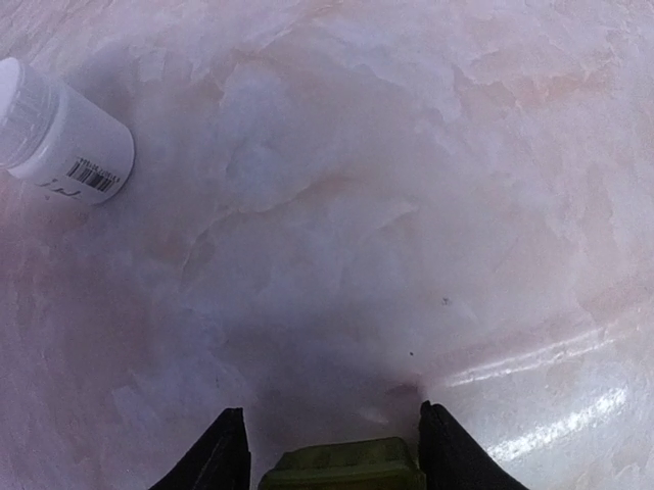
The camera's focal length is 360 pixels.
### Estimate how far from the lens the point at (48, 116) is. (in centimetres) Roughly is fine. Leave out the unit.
7

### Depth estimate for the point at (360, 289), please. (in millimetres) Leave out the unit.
103

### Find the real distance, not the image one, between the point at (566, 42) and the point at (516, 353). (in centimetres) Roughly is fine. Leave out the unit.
12

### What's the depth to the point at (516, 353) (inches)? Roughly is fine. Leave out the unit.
4

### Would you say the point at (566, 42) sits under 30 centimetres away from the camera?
Yep.

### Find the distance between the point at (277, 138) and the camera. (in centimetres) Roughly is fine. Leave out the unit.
11

